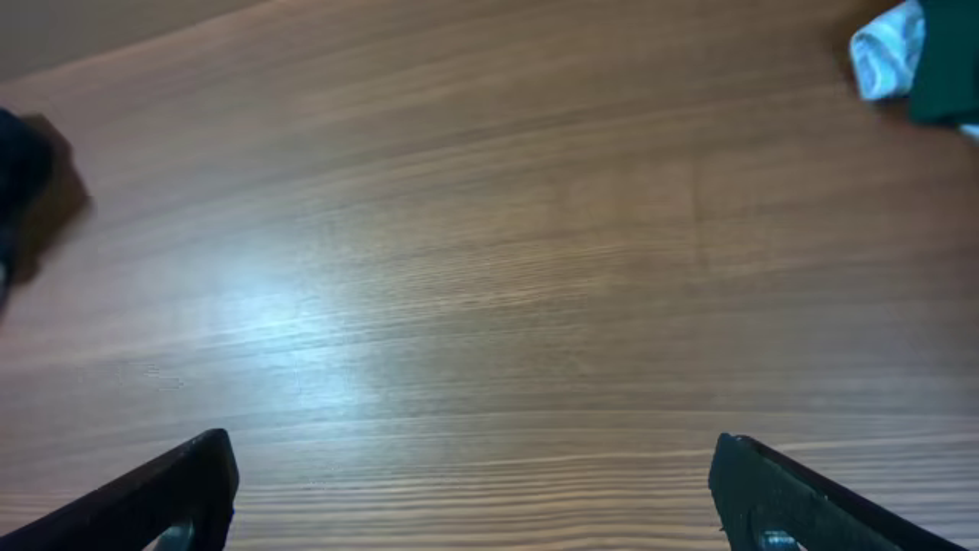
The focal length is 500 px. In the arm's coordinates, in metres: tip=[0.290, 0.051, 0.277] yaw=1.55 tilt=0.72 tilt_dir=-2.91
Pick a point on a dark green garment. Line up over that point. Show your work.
Dark green garment: pixel (946, 77)
Where the gripper would land: (569, 420)
Error right in the picture ≈ 0.262 m
Error up in the picture ≈ 0.225 m
Picture right, in the arm's axes = (cos(yaw), sin(yaw)) = (cos(1.55), sin(1.55)) = (0.021, 1.000)
Picture up, in the arm's axes = (-sin(yaw), cos(yaw)) = (-1.000, 0.021)
Move = error right × picture right + error up × picture up = 0.262 × (0.021, 1.000) + 0.225 × (-1.000, 0.021) = (-0.219, 0.267) m
Goal = tip + move = (0.290, 0.051) + (-0.219, 0.267) = (0.071, 0.318) m
Length of the move = √((-0.219)² + 0.267²) = 0.345 m
Already lined up (within 0.02 m)? 0.345 ≥ 0.02, so no
